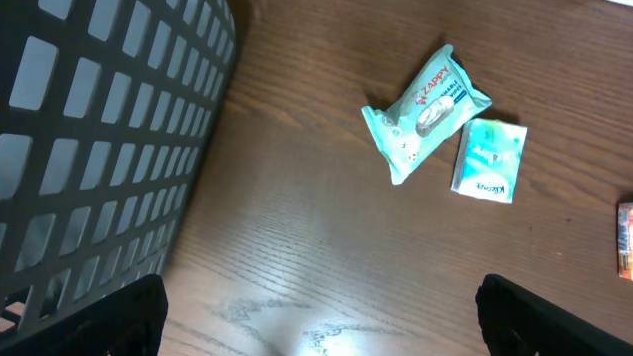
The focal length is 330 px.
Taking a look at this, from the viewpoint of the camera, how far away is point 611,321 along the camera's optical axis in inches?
12.78

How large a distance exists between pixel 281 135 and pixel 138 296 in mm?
273

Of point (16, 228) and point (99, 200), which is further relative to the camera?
point (99, 200)

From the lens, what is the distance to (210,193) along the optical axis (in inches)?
14.01

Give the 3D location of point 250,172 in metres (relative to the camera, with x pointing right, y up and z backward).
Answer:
(-0.071, 0.006, -0.352)

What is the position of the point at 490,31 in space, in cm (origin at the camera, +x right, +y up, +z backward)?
(17.7, 14.9, -32.6)

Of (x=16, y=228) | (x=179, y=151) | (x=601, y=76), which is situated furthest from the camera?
(x=601, y=76)

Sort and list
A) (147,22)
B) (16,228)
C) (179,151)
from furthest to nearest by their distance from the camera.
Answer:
(179,151) → (147,22) → (16,228)

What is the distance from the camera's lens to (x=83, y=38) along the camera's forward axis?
13.3 cm

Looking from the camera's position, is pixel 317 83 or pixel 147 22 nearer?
pixel 147 22

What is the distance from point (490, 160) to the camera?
11.87 inches

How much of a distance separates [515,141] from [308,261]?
0.775ft

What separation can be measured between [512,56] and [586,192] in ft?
0.51

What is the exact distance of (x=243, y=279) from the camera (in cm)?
35.6

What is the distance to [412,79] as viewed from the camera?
334 millimetres

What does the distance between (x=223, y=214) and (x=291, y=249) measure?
84mm

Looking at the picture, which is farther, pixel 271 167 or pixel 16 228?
pixel 271 167

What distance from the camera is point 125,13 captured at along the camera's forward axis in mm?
151

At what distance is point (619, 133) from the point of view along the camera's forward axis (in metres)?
0.32

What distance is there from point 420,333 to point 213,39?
1.133 ft

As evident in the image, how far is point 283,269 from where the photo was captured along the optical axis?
0.35 metres

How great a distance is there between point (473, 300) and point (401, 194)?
13.4 centimetres

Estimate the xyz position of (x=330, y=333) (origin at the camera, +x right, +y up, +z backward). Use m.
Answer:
(0.015, -0.168, -0.350)
